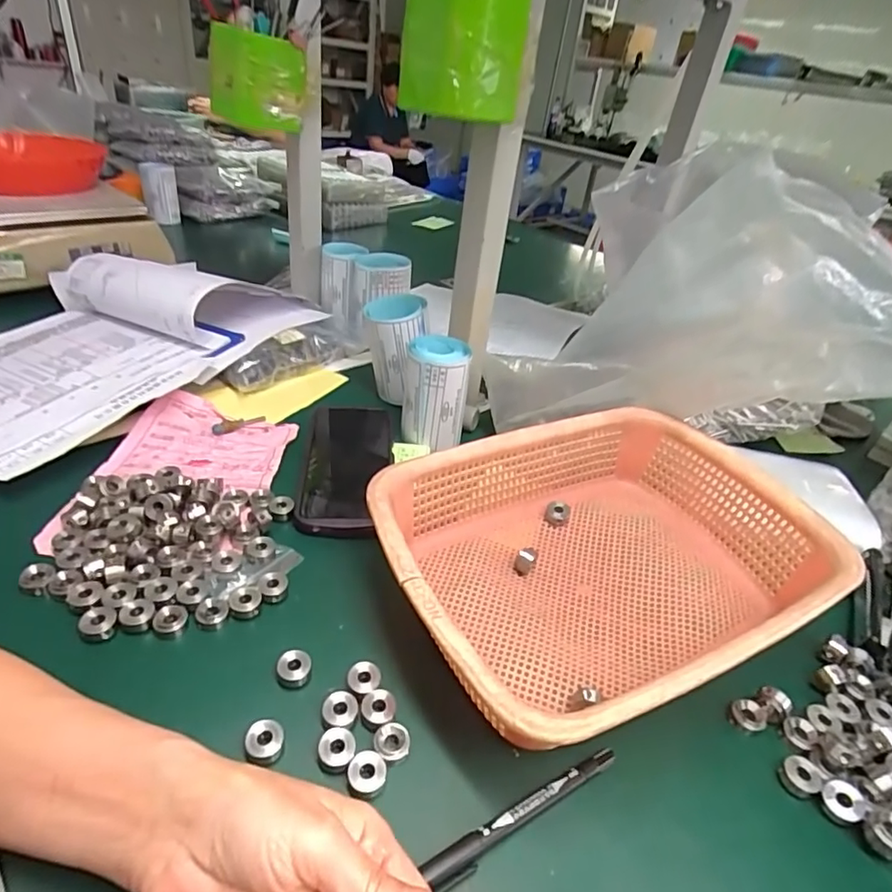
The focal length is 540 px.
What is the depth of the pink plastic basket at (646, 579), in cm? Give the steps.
Edge pixels: (463, 690), (817, 513)
Real size parallel to the image plane ≈ 28.1 cm
Size in pixels = √((817 − 463)² + (690 − 513)²) = 396 px
Distance from the camera = focal length × real size ÷ size in pixels = 540 × 28.1 ÷ 396 = 38.3 cm
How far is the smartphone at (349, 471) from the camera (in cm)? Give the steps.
Edge pixels: (359, 408), (332, 535)
Real size parallel to the image plane ≈ 11.9 cm
Size in pixels = √((359 − 332)² + (535 − 408)²) = 130 px
Distance from the camera = focal length × real size ÷ size in pixels = 540 × 11.9 ÷ 130 = 49.4 cm
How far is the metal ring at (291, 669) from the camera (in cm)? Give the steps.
Edge pixels: (294, 649), (294, 689)
Real size parallel to the image plane ≈ 2.4 cm
Size in pixels = 689 − 649 = 40 px
Distance from the camera = focal length × real size ÷ size in pixels = 540 × 2.4 ÷ 40 = 32.4 cm
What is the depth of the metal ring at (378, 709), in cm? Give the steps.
Edge pixels: (378, 688), (378, 728)
Real size parallel to the image plane ≈ 2.3 cm
Size in pixels = 728 − 688 = 40 px
Distance from the camera = focal length × real size ÷ size in pixels = 540 × 2.3 ÷ 40 = 31.1 cm
